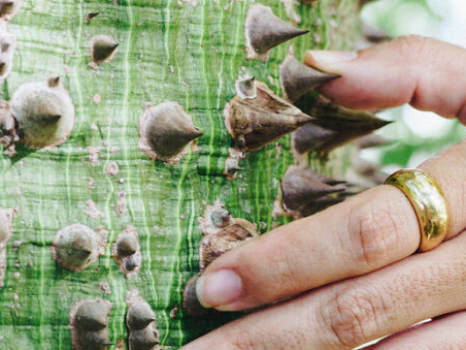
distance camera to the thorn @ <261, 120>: 0.25m
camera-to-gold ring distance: 0.25m
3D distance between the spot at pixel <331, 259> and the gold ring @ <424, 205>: 0.03m
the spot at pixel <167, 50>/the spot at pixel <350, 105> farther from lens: The spot at pixel <350, 105>
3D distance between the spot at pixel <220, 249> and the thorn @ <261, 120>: 0.03m
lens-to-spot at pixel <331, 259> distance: 0.25m
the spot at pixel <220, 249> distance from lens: 0.25m
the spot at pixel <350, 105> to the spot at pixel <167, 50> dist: 0.08m
